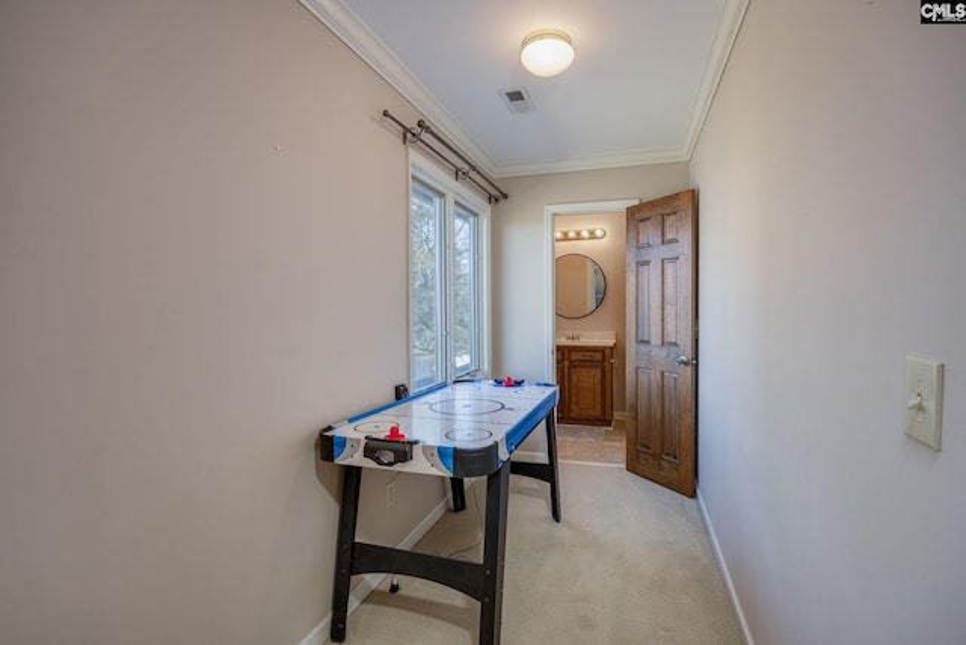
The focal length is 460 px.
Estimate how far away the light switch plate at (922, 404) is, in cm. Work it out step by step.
Endpoints: (925, 359), (922, 444)
True span ≈ 12.7 cm
Apparent span = √((925 - 922)² + (444 - 359)²) = 85 px
Depth = focal length × true span / apparent span = 460 × 12.7 / 85 = 68.7 cm
